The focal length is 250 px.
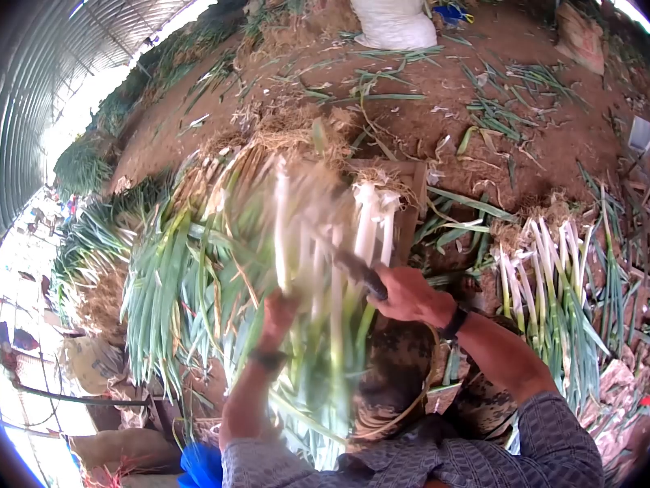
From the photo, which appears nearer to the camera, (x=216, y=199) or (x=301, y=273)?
(x=301, y=273)

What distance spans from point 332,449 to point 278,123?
1.03m

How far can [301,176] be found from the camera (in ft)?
2.38

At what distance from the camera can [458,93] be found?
1.04 m

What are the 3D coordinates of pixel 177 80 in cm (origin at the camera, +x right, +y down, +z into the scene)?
(-223.1, -239.9, 263.5)

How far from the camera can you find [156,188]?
5.738ft

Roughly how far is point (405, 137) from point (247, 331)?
103.7 centimetres

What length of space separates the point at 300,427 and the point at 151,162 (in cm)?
251.9

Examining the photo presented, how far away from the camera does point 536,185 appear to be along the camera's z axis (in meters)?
0.77

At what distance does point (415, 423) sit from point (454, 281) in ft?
1.72

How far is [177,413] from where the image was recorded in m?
0.95

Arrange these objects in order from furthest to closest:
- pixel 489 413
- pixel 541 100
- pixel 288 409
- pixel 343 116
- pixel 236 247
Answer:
pixel 541 100 → pixel 343 116 → pixel 236 247 → pixel 288 409 → pixel 489 413

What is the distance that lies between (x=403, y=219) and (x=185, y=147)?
6.757 ft

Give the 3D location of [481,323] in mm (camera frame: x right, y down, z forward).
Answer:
(235, 123, 310)

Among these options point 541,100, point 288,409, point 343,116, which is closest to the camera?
point 288,409

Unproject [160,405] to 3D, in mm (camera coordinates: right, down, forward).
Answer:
(-937, 921, 959)

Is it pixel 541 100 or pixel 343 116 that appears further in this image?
pixel 541 100

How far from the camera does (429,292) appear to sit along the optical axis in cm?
37.9

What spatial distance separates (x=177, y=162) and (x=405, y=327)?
2042 millimetres

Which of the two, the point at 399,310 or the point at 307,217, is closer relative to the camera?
the point at 399,310

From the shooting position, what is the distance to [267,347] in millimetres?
421

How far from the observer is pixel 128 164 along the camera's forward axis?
2.20 m

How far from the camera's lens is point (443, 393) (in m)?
0.71
